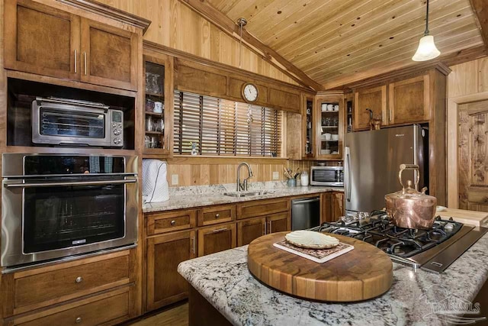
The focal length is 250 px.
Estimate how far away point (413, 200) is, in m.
1.05
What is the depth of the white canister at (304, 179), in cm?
406.6
